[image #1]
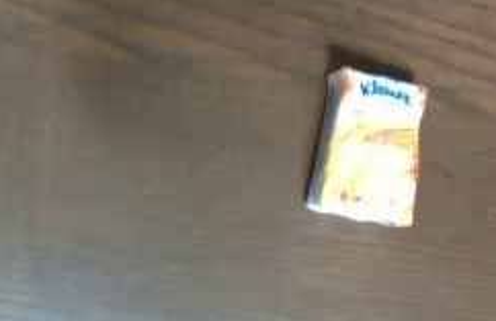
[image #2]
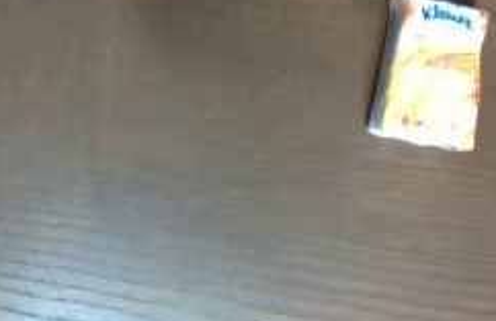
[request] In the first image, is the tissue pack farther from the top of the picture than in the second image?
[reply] yes
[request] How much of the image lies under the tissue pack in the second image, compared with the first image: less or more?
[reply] more
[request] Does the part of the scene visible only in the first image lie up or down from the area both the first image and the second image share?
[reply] up
